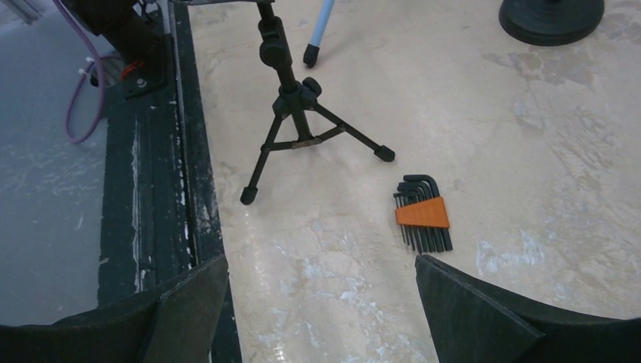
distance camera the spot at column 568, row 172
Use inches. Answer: I'd estimate 12.4 inches.
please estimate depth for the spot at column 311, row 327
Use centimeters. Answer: Close to 30.4 centimeters.
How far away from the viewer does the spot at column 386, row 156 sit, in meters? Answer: 0.355 meters, roughly.
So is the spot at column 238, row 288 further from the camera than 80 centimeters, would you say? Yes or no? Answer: no
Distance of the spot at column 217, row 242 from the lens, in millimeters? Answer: About 367 millimeters from the camera.
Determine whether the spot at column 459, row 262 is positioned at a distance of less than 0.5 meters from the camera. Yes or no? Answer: yes
